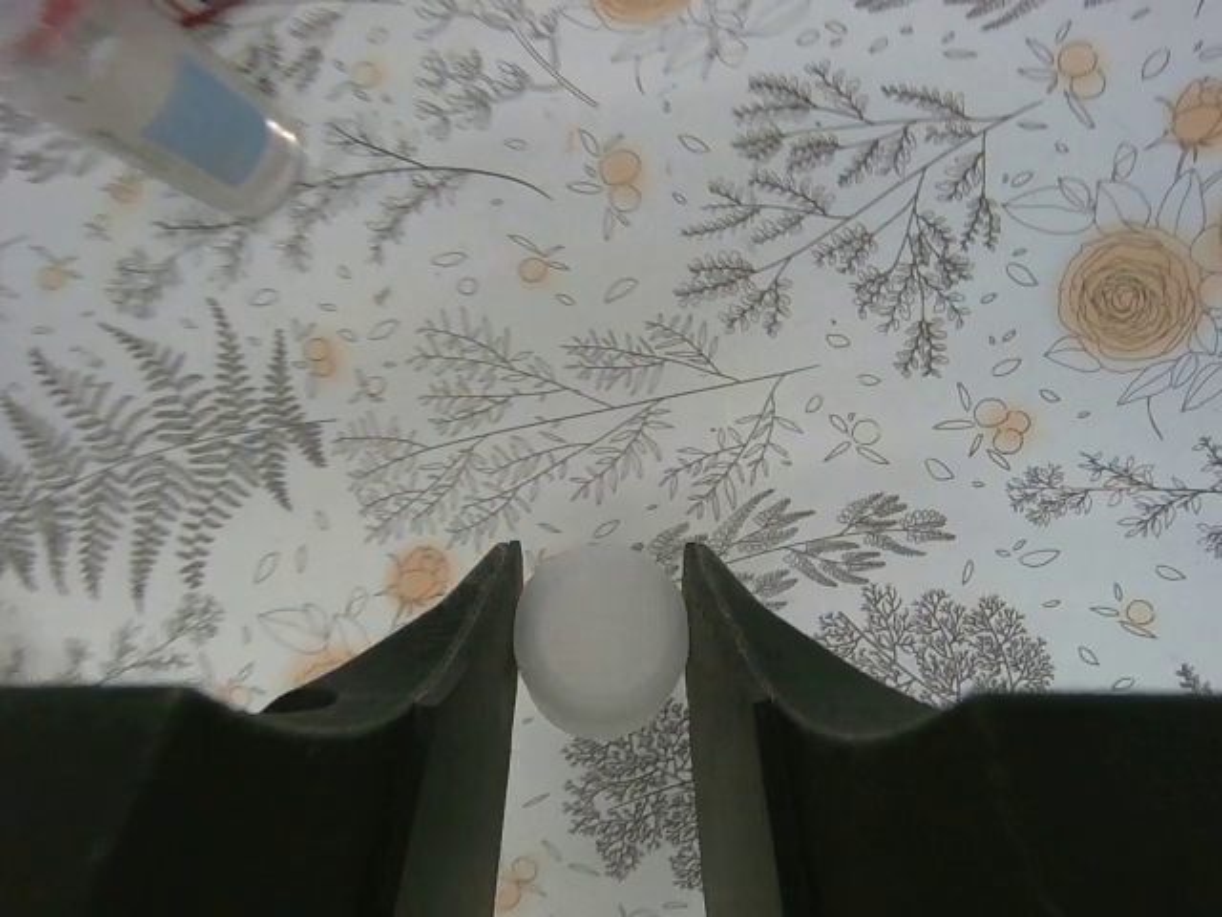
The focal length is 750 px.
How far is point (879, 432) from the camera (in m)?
0.227
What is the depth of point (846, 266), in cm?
22.8
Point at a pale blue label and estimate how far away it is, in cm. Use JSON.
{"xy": [214, 130], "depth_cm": 21.0}
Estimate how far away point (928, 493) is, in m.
0.225
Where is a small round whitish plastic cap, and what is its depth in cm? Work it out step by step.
Position in the image: (600, 640)
Edges: (581, 544), (623, 736)
Apparent size = sqrt((623 - 581)^2 + (736 - 544)^2) = 197 px
Physical size: about 3.6 cm
Distance = focal length * physical size / apparent size = 750 * 3.6 / 197 = 13.7 cm
